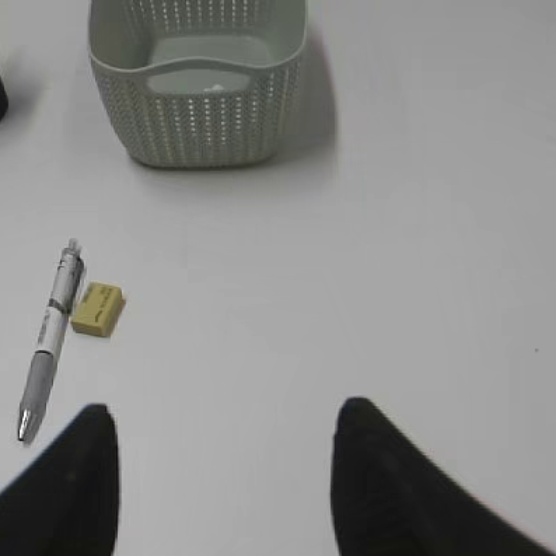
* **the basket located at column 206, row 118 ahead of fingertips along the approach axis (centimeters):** 36.3
